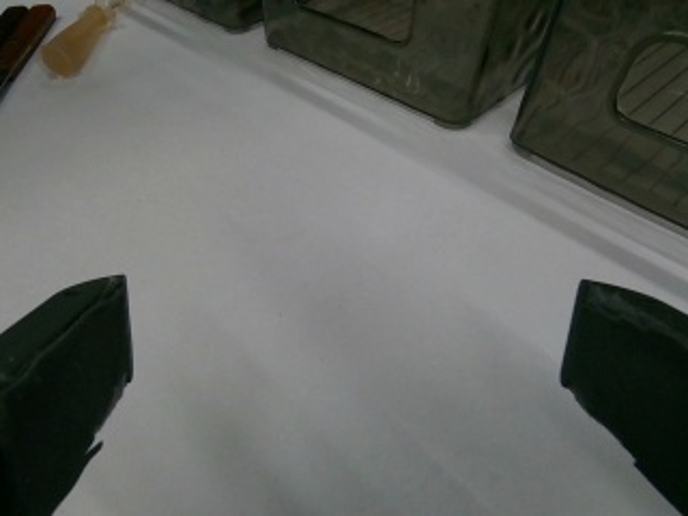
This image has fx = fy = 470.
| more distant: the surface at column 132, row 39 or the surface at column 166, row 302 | the surface at column 132, row 39 |
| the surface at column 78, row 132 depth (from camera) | 23.5cm |
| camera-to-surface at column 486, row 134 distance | 22.9cm |
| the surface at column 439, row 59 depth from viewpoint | 21.5cm |
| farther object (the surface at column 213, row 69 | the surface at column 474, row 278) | the surface at column 213, row 69 |
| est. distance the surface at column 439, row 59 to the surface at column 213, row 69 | 13.8cm |
